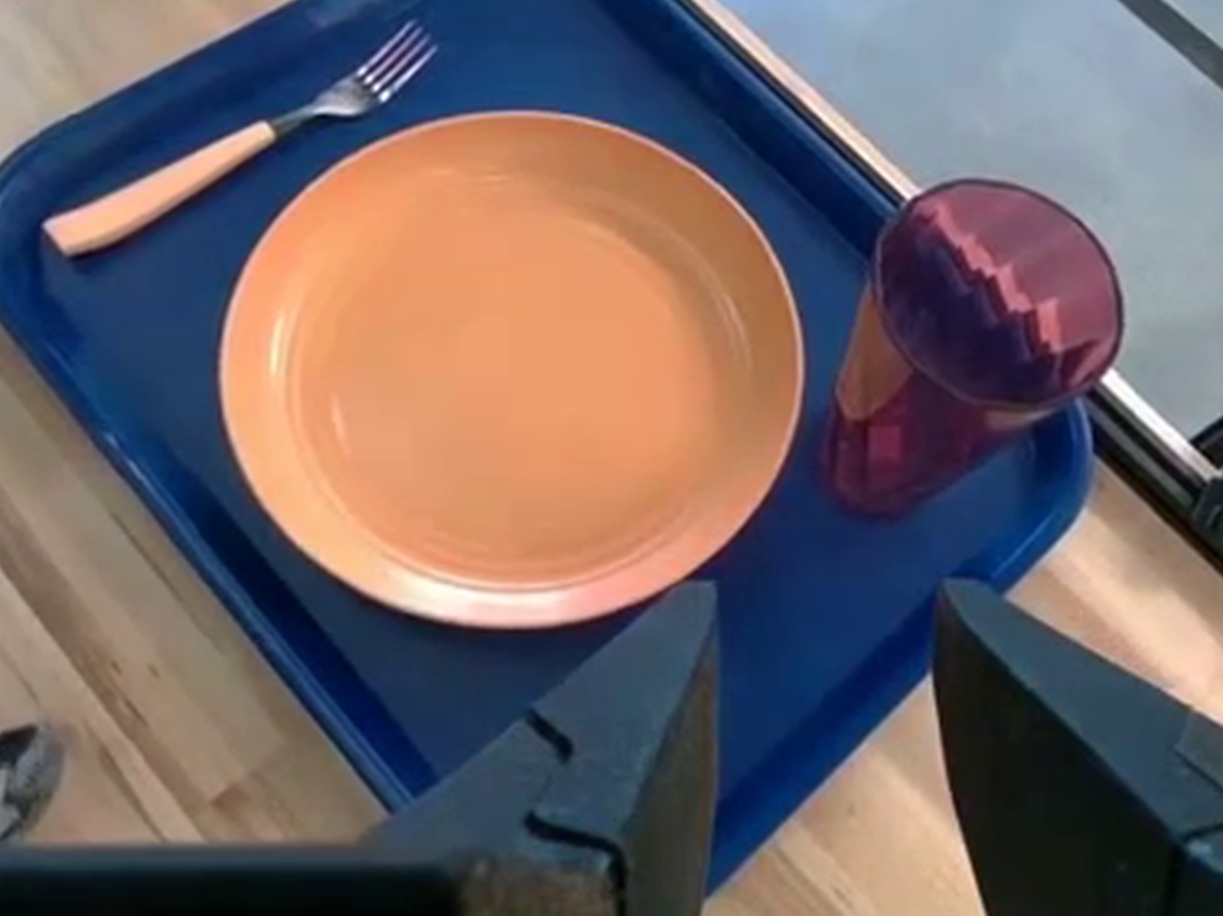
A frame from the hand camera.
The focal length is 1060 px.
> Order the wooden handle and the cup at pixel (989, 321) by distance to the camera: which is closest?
the cup
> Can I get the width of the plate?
248 mm
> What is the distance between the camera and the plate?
491 mm
